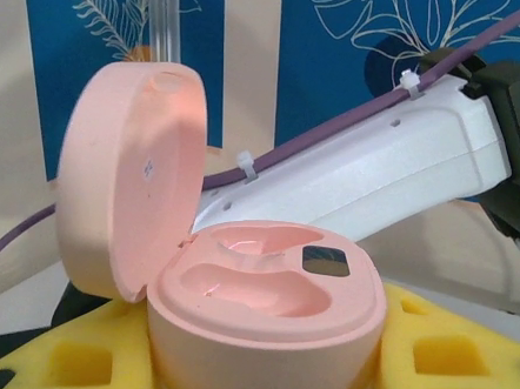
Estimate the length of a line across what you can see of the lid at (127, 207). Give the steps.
Physical size ≈ 3.6 cm
Endpoints: (119, 298), (140, 62)
Apparent size = √((140 - 119)² + (298 - 62)²) = 237 px
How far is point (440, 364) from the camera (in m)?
0.071
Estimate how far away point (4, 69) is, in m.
0.627
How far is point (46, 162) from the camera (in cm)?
71.2
